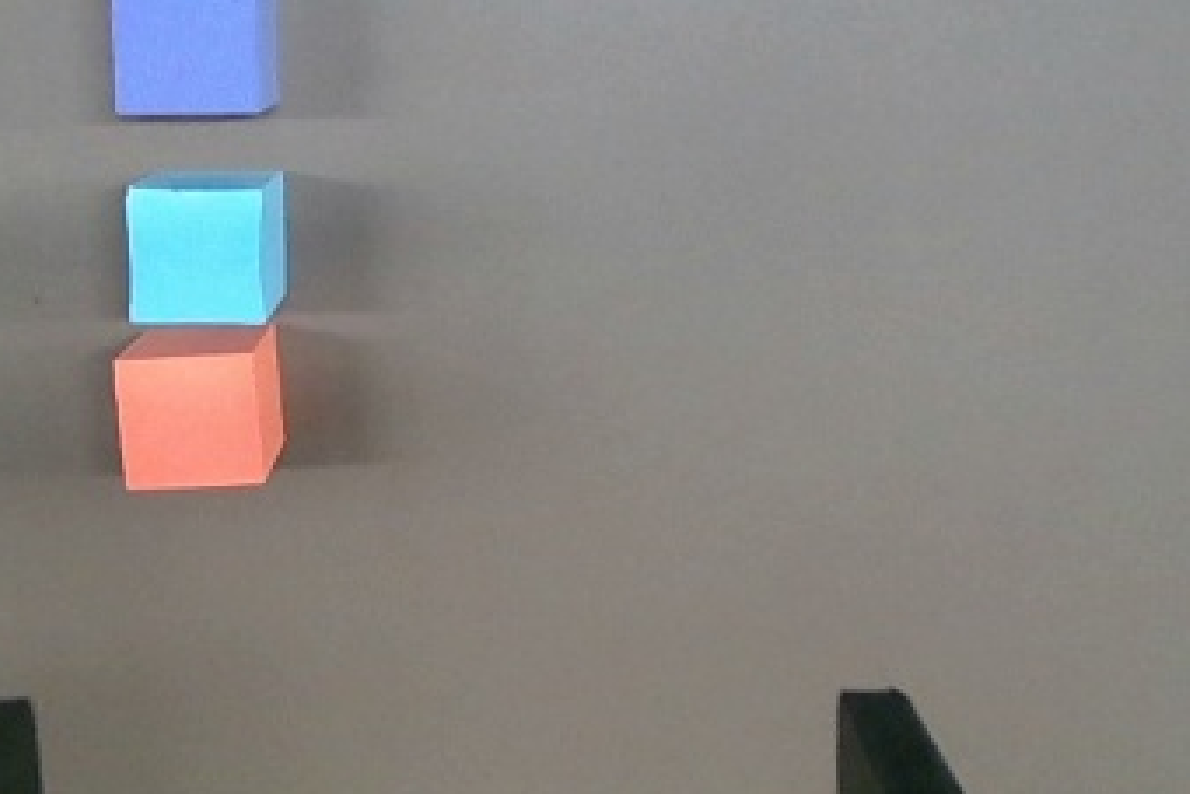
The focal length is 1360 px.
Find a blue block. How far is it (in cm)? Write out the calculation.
Position in the image: (190, 29)
Edge pixels: (113, 43), (278, 43)
Apparent span = 278 - 113 = 165 px
Real span ~ 6.8 cm
Depth = focal length * real span / apparent span = 1360 * 6.8 / 165 = 56.0 cm
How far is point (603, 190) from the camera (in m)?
0.641
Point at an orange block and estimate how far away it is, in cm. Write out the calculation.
Position in the image: (197, 386)
Edge pixels: (117, 407), (281, 407)
Apparent span = 281 - 117 = 164 px
Real span ~ 7.2 cm
Depth = focal length * real span / apparent span = 1360 * 7.2 / 164 = 59.7 cm
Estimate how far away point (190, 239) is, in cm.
57.8
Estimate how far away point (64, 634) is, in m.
0.675
